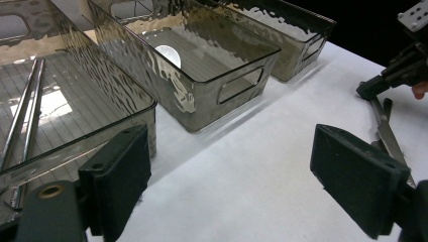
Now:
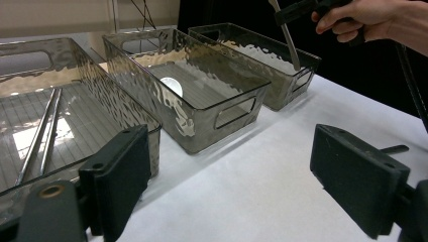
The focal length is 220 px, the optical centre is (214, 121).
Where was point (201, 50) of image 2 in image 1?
[201, 14]
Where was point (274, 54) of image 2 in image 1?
[281, 19]
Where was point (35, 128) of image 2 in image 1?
[16, 106]
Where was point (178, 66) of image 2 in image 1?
[175, 32]
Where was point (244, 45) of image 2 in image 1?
[249, 8]
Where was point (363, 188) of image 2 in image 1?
on the gripper
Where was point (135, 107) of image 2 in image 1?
[126, 80]
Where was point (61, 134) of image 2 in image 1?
[45, 112]
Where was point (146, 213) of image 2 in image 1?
[144, 199]
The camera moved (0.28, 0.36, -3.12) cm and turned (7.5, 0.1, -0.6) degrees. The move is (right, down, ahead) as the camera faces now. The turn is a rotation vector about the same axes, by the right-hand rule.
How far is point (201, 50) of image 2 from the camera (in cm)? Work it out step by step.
In image 1: (201, 14)
Lens distortion: small
With the camera's turn undone = (201, 14) rotated by (-7.5, -0.1, 0.6) degrees = (202, 48)
Parallax in y = 48 - 50 = -2 px, too small to triangulate
Estimated depth ≈ 42.9 cm
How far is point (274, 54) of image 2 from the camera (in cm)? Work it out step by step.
In image 1: (281, 19)
Lens distortion: small
With the camera's turn undone = (281, 19) rotated by (-7.5, -0.1, 0.6) degrees = (278, 53)
Parallax in x = 278 - 274 = 4 px, too small to triangulate
Estimated depth ≈ 53.0 cm
